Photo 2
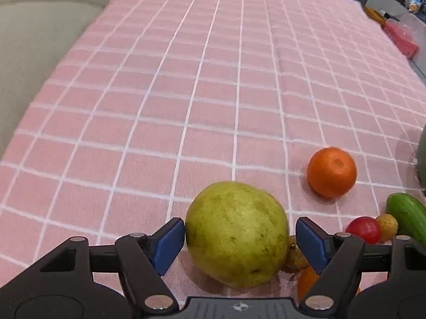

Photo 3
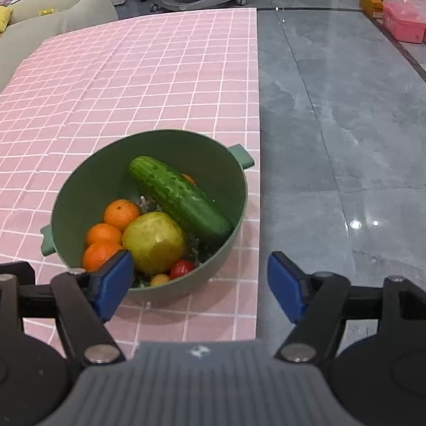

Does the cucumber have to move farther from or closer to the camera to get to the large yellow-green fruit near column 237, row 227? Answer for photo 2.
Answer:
Closer.
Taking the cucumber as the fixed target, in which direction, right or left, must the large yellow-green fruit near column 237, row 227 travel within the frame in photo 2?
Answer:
Right.
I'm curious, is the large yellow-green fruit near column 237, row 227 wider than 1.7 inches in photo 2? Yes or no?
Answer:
Yes.
